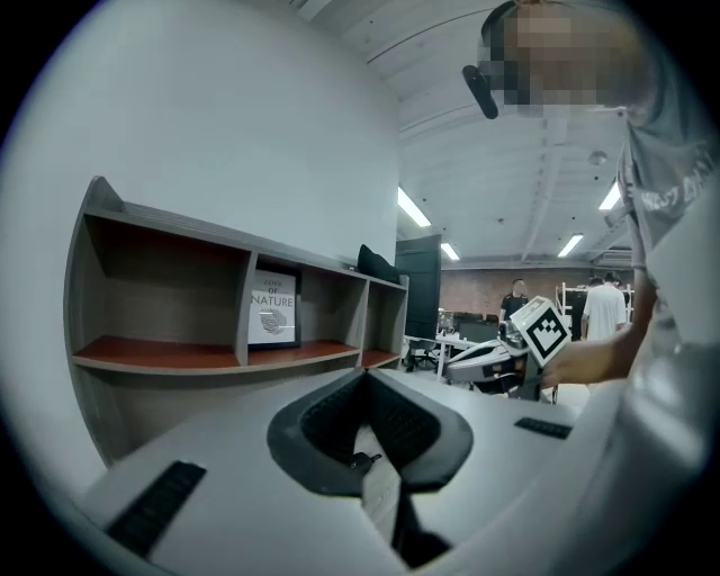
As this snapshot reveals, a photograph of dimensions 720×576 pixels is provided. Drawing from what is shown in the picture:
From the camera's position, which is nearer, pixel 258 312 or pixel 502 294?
pixel 258 312

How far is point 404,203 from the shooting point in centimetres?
189.2

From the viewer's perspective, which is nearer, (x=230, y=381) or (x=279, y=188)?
(x=230, y=381)

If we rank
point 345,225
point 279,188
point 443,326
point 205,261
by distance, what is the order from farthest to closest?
point 443,326 > point 345,225 > point 279,188 > point 205,261

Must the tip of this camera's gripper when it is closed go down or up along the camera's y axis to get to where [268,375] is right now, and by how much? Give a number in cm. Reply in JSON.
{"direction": "down", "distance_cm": 18.2}

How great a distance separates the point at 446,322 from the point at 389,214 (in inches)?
89.43

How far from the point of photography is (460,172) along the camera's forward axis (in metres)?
1.683

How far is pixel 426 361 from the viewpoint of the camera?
3.223m

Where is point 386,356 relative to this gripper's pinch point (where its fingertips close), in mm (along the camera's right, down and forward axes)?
(88, 212, 521)

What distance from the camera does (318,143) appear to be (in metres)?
0.479

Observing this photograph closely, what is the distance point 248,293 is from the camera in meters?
0.264

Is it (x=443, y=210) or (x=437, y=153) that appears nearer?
(x=437, y=153)

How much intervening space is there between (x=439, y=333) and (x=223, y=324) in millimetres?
2750

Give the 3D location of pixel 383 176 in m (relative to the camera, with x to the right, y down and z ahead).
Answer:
(0.108, -0.568, 0.768)

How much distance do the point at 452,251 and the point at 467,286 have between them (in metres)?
1.199

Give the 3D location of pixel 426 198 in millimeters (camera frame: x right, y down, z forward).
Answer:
(1002, -1377, 2351)

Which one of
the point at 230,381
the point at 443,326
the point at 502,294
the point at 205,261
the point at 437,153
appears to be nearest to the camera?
the point at 205,261

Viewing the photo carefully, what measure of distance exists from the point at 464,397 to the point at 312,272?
0.451m

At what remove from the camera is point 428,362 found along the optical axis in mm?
3200

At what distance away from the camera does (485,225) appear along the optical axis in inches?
105.83

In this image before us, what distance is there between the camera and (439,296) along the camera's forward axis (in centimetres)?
104.3

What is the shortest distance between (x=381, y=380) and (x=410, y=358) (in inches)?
124.29

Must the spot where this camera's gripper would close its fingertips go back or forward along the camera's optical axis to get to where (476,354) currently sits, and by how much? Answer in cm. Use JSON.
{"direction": "forward", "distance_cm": 15.8}

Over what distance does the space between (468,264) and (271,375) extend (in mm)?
4718

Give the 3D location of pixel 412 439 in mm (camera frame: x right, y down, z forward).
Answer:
(24, 73, 64)

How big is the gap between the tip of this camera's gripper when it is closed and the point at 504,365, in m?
0.213

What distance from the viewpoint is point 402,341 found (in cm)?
66.2
